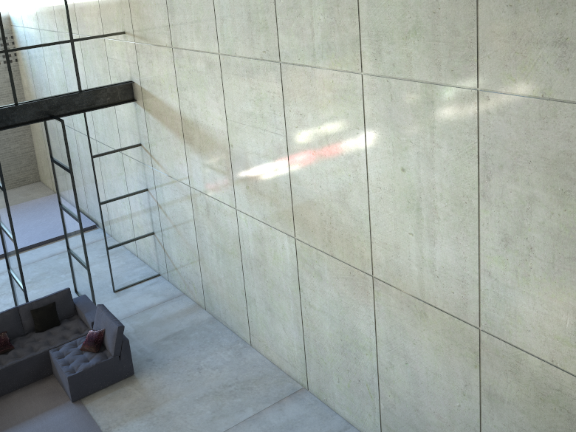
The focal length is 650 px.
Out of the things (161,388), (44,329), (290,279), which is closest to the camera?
(290,279)

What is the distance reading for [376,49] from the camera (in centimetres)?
621

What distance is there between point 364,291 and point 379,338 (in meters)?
0.55

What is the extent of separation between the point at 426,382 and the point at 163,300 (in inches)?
234

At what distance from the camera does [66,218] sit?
38.0 ft

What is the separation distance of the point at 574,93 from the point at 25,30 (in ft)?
27.6

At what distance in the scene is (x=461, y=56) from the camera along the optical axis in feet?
17.9

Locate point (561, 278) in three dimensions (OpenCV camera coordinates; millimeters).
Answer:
(2181, 479, 5412)

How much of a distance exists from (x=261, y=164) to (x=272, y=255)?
130 centimetres

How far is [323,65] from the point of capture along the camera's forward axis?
22.7 feet

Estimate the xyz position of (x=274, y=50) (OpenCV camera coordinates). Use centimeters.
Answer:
(-16, -197, 756)

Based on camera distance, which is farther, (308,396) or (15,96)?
(15,96)

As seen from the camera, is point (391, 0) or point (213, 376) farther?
point (213, 376)

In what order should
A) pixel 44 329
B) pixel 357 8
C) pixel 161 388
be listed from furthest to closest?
pixel 44 329, pixel 161 388, pixel 357 8

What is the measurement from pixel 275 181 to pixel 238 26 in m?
2.05

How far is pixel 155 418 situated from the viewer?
9027 mm

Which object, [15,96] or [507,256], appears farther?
[15,96]

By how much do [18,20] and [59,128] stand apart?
1.86 metres

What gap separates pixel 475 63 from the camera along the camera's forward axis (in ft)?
17.6

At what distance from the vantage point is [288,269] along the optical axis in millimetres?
8801

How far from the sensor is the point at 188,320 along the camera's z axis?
36.7 ft

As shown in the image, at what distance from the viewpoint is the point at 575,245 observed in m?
5.21

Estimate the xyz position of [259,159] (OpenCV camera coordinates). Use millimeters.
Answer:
(-376, -751, 8561)
